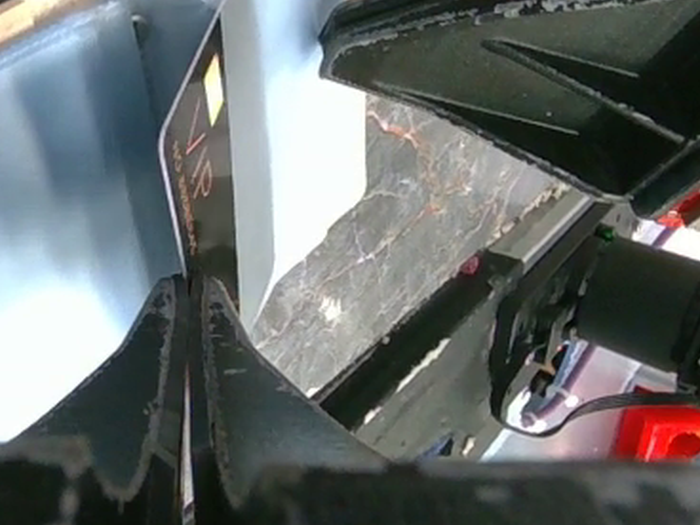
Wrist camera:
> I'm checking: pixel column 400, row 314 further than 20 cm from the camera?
Yes
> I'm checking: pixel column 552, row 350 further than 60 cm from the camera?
No
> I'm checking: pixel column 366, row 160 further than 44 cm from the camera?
No
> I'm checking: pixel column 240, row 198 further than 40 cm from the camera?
No
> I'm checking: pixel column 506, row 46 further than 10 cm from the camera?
Yes
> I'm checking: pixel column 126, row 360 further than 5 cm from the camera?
Yes
